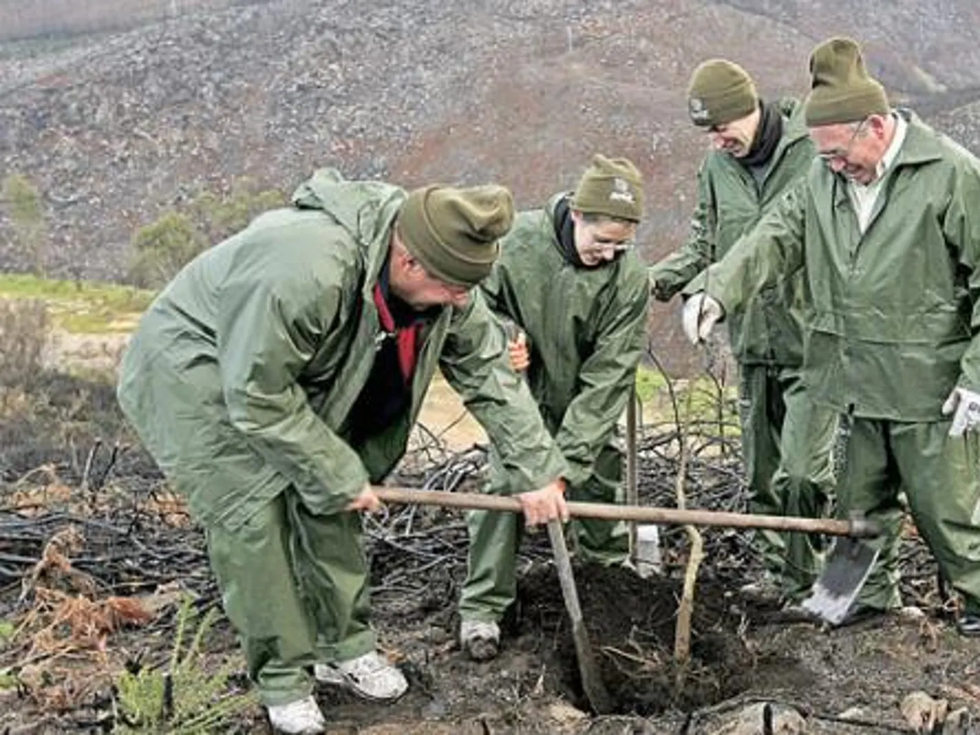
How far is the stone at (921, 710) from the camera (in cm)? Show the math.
Edge pixels: (899, 710), (949, 710)
Real size ≈ 13.8 cm
Size in pixels = 949 - 899 = 50 px
Focal length ≈ 1410 px
Depth = focal length · real size / size in pixels = 1410 · 13.8 / 50 = 389.2 cm
